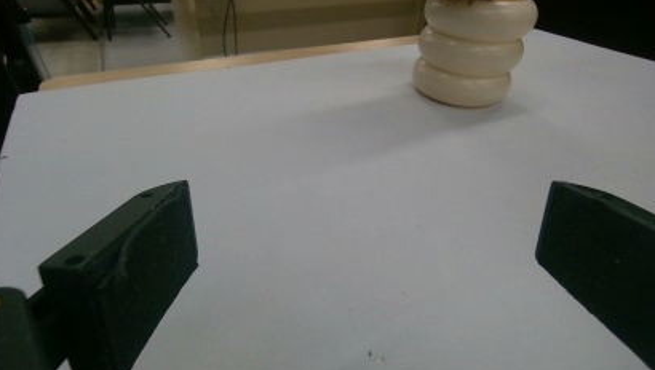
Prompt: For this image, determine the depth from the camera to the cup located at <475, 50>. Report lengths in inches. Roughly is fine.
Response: 13

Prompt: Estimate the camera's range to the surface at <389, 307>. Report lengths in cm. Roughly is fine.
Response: 17

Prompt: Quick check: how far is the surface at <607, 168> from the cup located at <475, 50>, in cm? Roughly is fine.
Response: 15

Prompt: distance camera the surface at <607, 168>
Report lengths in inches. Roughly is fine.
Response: 11

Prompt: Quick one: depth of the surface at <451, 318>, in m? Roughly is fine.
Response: 0.17

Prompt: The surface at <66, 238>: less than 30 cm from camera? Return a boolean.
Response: true

